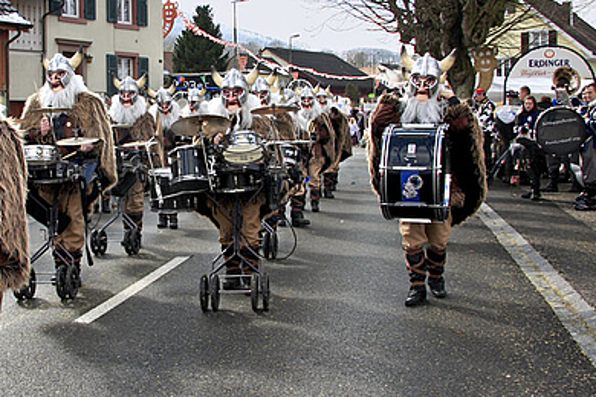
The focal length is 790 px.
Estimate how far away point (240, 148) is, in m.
6.312
